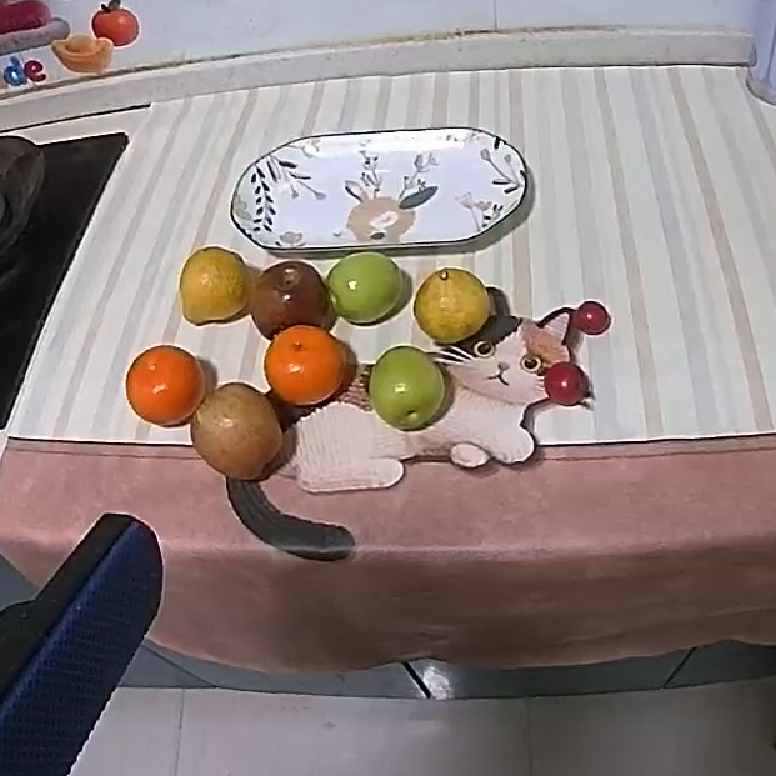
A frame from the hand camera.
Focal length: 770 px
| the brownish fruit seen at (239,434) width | 65 mm |
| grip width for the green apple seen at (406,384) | 59 mm |
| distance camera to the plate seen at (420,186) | 730 mm |
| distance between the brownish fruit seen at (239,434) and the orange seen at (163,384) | 90 mm |
